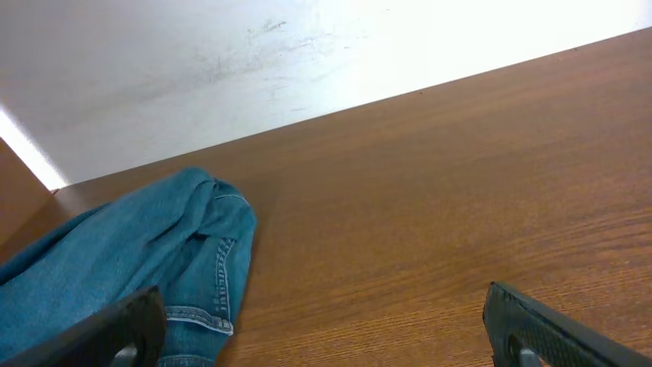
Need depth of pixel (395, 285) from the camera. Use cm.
28.6 centimetres
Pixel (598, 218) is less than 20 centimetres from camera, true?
no
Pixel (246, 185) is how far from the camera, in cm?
49.0 centimetres
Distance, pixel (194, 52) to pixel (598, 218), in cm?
58.4 centimetres
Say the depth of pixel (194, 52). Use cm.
54.8 centimetres
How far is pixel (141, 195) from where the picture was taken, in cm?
34.7 centimetres
